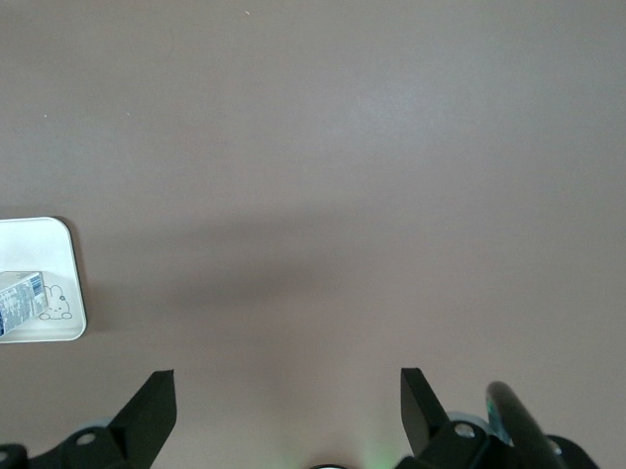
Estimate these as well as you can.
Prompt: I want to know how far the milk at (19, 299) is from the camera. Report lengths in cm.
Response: 60 cm.

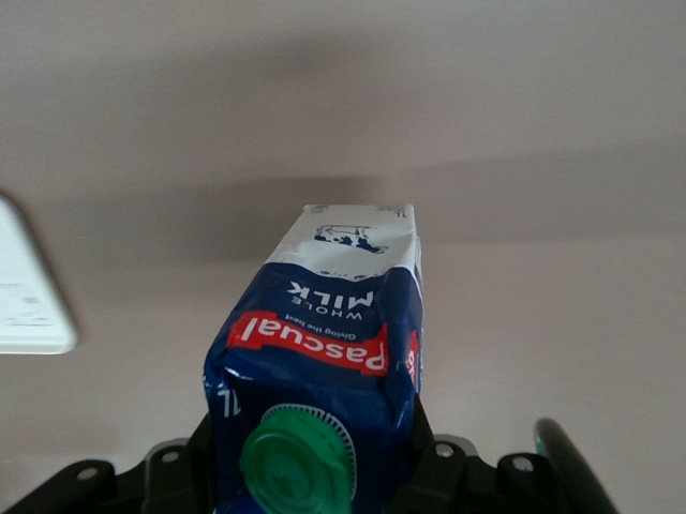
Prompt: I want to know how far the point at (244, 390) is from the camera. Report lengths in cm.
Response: 11 cm.

